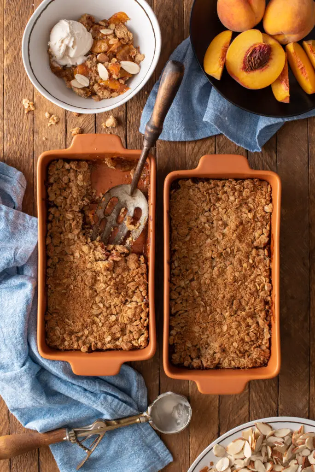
Operator: Okay, and how long is the terracotta baking dish at 92,153 in cm?
Robot: 28.7 centimetres
Operator: Am I right that the halved peach at 254,59 is wider than 10 centimetres? Answer yes or no.
Robot: no
Operator: Before the grasp: does the scoop of vanilla ice cream at 70,42 fit within a 13 centimetres grip aperture? Answer yes or no.
Robot: yes
